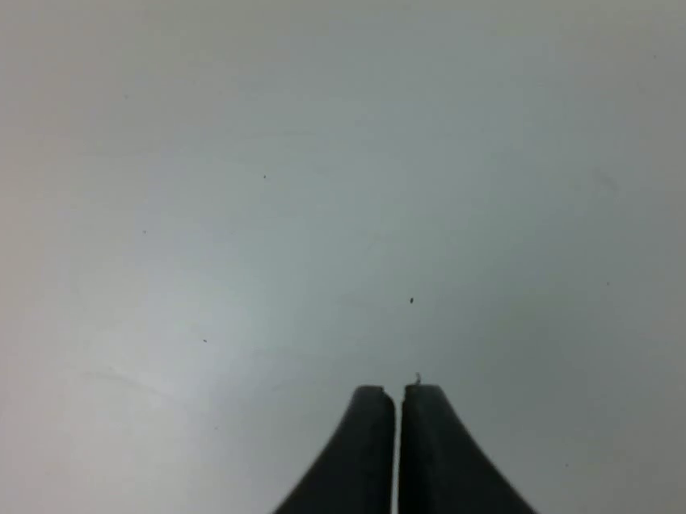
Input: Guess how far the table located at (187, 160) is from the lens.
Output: About 21.6 centimeters
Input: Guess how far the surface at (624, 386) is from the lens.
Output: About 22.1 centimeters
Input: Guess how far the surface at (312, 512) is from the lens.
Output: About 7.7 centimeters
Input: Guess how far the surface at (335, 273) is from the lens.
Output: About 21.7 centimeters
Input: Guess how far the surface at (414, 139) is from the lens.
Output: About 22.1 centimeters
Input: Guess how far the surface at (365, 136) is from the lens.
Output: About 22.0 centimeters
